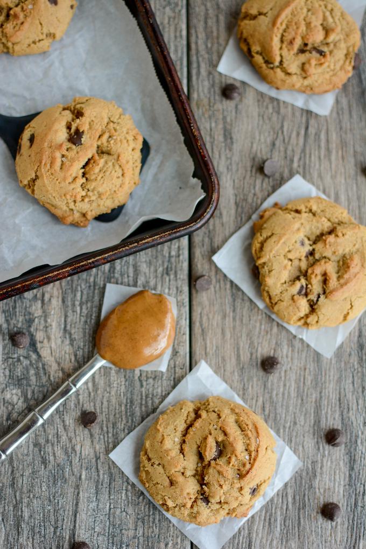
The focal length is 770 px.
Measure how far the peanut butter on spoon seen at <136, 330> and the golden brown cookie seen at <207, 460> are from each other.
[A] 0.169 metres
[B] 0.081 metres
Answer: B
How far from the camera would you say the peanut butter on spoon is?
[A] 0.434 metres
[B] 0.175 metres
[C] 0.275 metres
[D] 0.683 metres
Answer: A
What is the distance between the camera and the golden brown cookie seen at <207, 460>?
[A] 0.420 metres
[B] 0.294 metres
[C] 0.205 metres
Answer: A
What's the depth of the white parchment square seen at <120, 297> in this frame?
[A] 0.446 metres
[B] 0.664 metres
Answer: A
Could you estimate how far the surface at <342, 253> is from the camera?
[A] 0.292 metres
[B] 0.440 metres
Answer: B
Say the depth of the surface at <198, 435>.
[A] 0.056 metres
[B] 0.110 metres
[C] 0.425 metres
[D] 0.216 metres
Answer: C
